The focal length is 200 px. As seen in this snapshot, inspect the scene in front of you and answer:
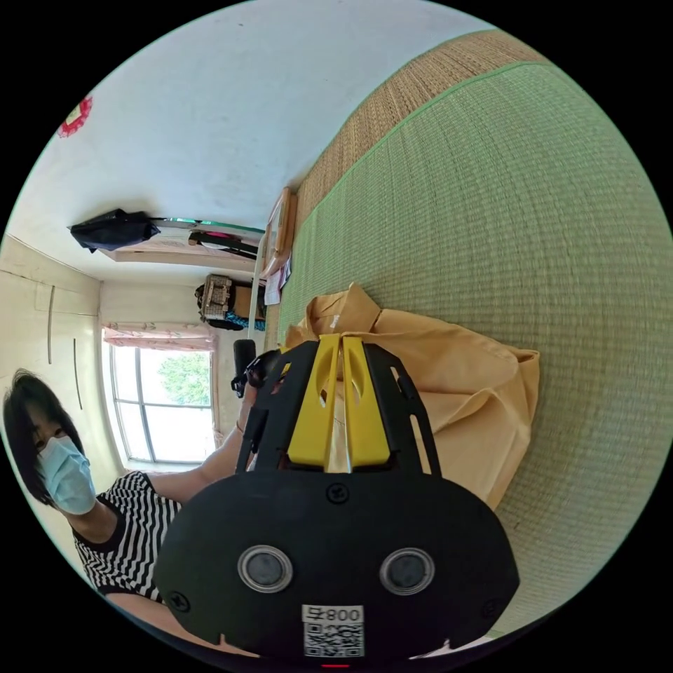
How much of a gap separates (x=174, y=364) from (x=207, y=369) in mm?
563

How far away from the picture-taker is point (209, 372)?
2.67 meters

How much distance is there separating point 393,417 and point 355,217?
35.0 centimetres

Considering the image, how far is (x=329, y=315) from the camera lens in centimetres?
37.5

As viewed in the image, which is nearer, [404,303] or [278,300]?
[404,303]

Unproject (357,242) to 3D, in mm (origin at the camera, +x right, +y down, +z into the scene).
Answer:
(31, -167, 306)

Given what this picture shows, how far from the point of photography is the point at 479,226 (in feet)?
0.44

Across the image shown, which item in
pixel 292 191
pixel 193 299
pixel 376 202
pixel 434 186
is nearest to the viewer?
pixel 434 186

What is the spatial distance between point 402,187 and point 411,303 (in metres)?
0.17

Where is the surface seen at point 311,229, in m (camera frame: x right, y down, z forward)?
(-0.077, -0.316, 0.502)

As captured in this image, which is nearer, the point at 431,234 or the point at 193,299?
the point at 431,234

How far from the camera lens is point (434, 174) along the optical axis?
0.17m

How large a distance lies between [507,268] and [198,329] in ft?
10.23

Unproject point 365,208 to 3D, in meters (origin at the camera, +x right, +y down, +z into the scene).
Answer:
(0.045, -0.224, 0.287)

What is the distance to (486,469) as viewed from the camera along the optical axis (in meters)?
0.12

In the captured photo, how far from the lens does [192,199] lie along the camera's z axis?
2.112 ft

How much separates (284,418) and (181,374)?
3451mm

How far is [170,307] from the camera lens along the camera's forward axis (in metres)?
2.20

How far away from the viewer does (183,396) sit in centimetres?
252.0

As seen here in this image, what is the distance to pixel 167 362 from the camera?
233.4 cm

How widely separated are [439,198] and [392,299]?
13.5 cm

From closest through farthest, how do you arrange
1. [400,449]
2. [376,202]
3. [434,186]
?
[400,449] < [434,186] < [376,202]
